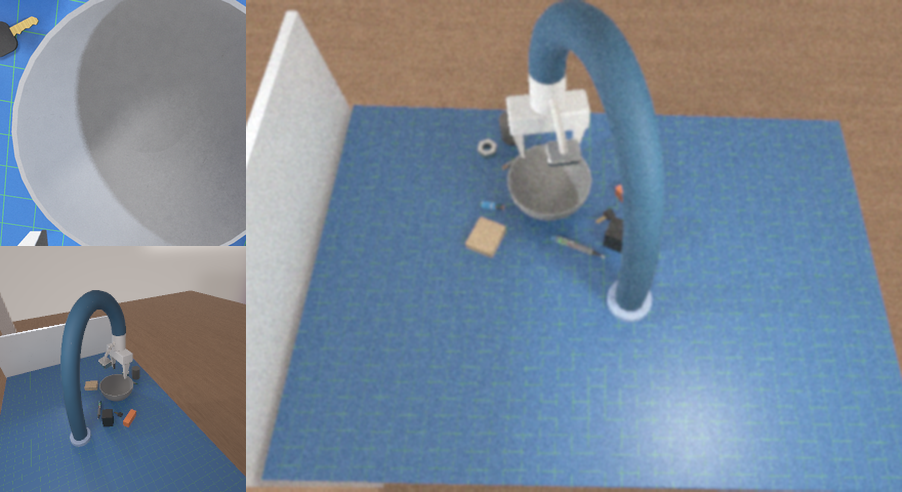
**How far is the key located at [4, 36] beyond pixel [186, 3] as seen from the camera? Use a full sentence.**
The difference in camera distance, the key located at [4, 36] minus pixel [186, 3], is 0.060 m.

**How far is the bowl located at [159, 123] beyond pixel [34, 140] as seen from the camera? Use a full sentence.**
The difference in camera distance, the bowl located at [159, 123] minus pixel [34, 140], is 0.052 m.

**Please report the distance between the lens and pixel [150, 149]. Use a full sentence.**
Pixel [150, 149] sits 0.243 m from the camera.

**Nearer to camera: pixel [126, 177], or pixel [222, 42]? Use a full sentence.**
For pixel [126, 177] versus pixel [222, 42], closer to the camera is pixel [222, 42].

**Please report the distance between the lens and pixel [24, 51]. Use a full sentence.**
Looking through the camera, pixel [24, 51] is about 0.228 m away.

**What's the distance to pixel [245, 70] from the camera position? Use a full sentence.**
The estimated depth of pixel [245, 70] from the camera is 0.189 m.

**How far do you reckon the bowl located at [159, 123] is from pixel [222, 42]? Use a full sentence.**
A string stretched from the bowl located at [159, 123] to pixel [222, 42] would measure 0.085 m.

